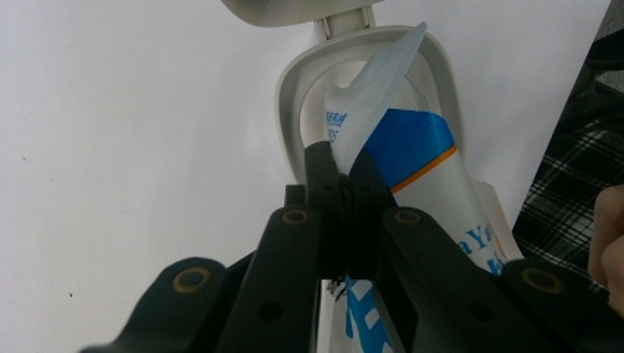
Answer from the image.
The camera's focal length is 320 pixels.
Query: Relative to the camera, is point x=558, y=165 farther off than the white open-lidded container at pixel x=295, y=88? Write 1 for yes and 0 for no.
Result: 1
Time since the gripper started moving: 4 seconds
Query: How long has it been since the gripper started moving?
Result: 4 seconds
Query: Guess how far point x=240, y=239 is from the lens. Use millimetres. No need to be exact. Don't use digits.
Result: Two hundred forty-eight millimetres
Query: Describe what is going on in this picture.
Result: A dark gripper reaches down over a printed plastic packet that lies partly across a pale container with its lid flipped open. They are on a plain flat surface, and part of a person's hand and some plaid fabric show at the right edge.
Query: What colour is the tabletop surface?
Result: The surface is white.
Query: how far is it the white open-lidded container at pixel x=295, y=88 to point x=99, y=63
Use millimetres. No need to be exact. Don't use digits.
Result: One hundred eighty millimetres
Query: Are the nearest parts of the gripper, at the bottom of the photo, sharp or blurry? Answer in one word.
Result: Blurry
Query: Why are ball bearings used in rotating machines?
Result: They reduce friction between moving parts so that shafts can turn smoothly.
